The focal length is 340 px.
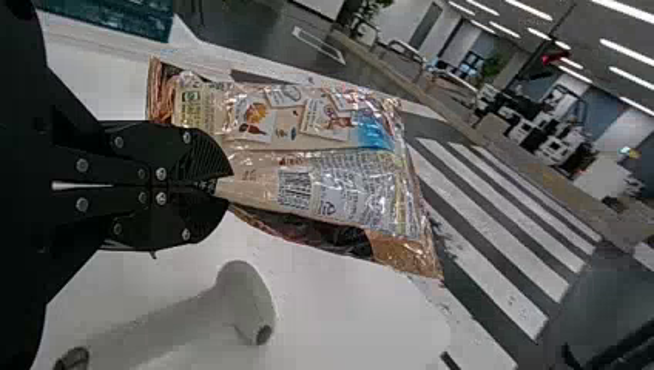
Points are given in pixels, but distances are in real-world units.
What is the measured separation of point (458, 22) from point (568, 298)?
37.125ft

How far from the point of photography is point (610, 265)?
387.1 centimetres

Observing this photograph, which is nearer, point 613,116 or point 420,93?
point 420,93

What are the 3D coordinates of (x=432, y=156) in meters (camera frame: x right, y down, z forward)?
(1.182, -0.319, 3.945)

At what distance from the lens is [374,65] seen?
288.50 inches

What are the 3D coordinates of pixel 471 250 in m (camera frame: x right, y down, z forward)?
(1.024, 0.495, 2.463)

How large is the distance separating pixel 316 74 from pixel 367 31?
15.820ft

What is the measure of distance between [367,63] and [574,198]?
186.10 inches

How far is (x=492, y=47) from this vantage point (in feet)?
37.238

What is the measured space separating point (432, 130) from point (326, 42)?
3364 millimetres

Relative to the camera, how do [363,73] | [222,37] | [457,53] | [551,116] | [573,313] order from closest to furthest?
[573,313], [222,37], [363,73], [551,116], [457,53]

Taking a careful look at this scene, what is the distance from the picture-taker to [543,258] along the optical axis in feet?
9.917

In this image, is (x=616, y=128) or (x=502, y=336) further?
(x=616, y=128)

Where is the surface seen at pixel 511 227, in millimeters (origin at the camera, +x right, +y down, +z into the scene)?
(1758, 431, 3274)

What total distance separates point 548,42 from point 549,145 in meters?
3.052

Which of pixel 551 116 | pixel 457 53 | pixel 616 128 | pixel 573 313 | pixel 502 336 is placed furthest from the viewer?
pixel 457 53

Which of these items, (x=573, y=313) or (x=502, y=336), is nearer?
(x=502, y=336)

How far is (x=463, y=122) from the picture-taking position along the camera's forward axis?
620.5cm

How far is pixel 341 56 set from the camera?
6.545 meters

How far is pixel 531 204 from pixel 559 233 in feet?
1.877

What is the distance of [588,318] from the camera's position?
97.97 inches

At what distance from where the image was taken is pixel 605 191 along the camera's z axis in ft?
21.970

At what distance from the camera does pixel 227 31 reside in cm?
416.2
